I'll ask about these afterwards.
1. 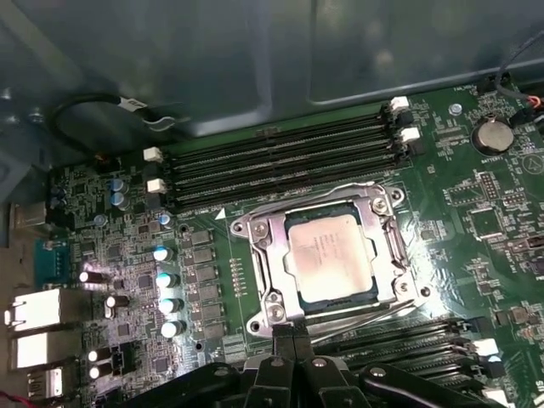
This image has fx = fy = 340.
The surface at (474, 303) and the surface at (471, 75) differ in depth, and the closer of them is the surface at (474, 303).
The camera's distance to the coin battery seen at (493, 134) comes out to 19.8 cm.
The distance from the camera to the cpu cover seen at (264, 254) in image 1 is 18.8 cm.
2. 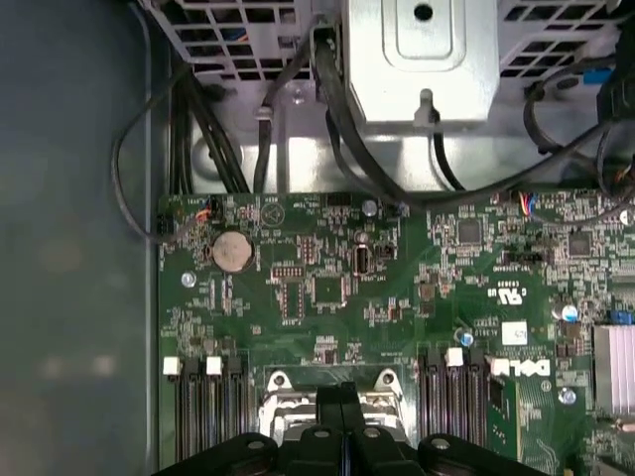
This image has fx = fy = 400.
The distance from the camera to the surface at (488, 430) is 19.3 cm.
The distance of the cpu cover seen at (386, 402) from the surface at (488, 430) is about 5.2 cm.
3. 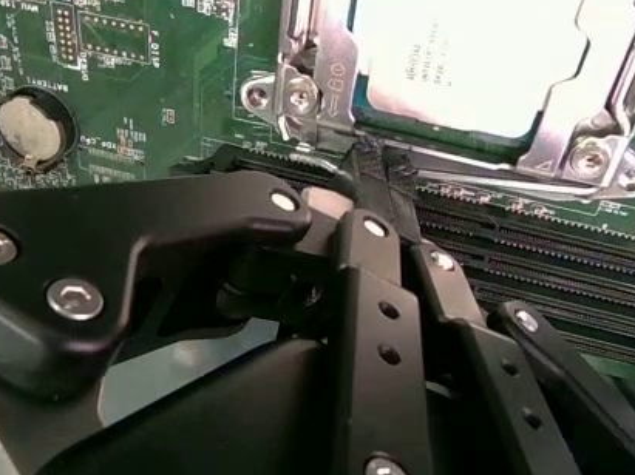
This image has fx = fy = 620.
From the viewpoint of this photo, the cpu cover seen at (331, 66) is 14.1 cm away.
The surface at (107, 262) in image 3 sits 7.8 cm from the camera.
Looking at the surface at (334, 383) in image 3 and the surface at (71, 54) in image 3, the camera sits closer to the surface at (334, 383) in image 3.
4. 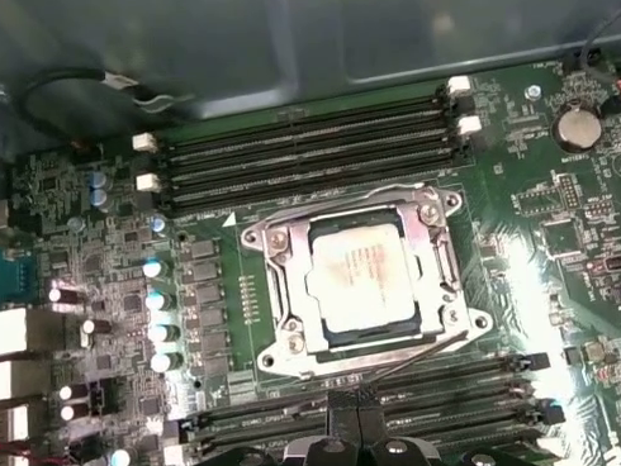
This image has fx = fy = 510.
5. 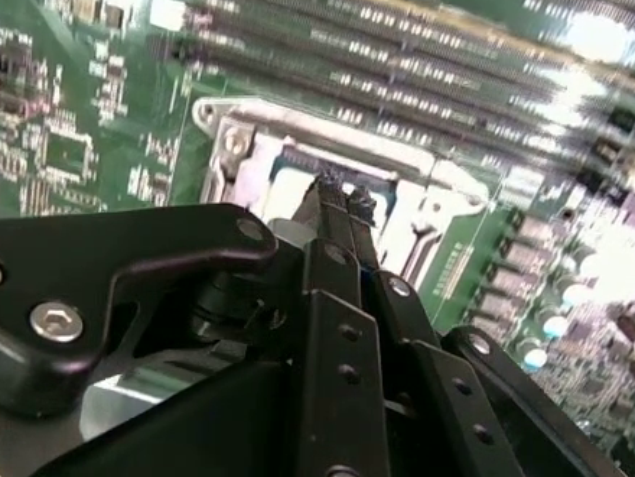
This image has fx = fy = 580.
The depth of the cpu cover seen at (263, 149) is 18.7 cm.
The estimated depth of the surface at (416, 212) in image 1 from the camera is 19.4 cm.
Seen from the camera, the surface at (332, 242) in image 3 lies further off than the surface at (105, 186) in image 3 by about 2.3 cm.
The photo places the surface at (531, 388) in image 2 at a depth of 20.2 cm.
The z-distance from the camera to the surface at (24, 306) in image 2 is 11.4 cm.
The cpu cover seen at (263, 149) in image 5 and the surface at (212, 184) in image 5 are 2.2 cm apart.
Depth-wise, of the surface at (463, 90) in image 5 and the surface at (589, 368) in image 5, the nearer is the surface at (463, 90) in image 5.
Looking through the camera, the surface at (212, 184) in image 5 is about 19.5 cm away.
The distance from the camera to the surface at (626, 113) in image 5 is 17.8 cm.
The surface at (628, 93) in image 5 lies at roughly 17.7 cm from the camera.
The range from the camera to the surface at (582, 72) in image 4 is 24.1 cm.
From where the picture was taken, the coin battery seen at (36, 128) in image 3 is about 17.4 cm away.
